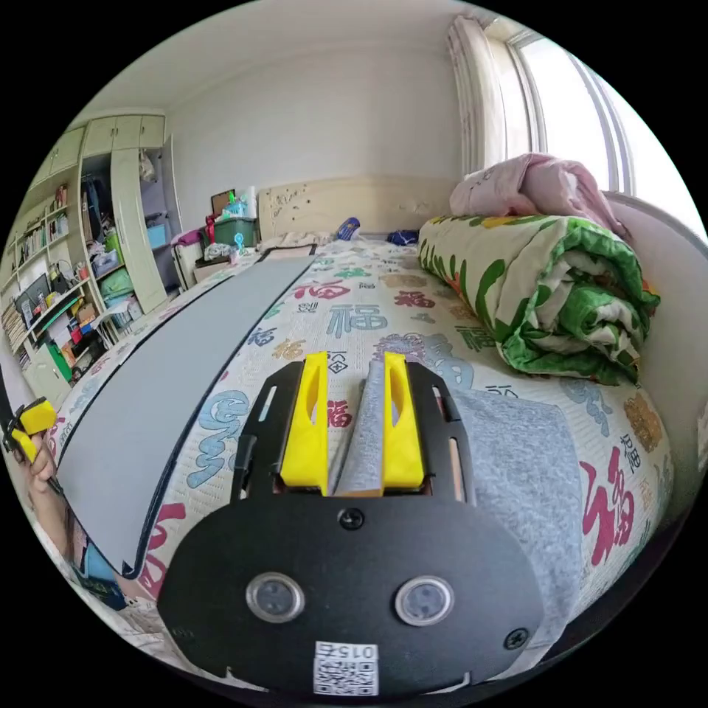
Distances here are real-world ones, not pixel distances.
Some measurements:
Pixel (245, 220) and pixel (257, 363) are 2.32m apart.
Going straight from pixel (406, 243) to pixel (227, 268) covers 1.56m.
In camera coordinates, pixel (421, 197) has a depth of 1.77m.
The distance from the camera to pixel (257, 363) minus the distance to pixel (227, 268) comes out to -1.04m.
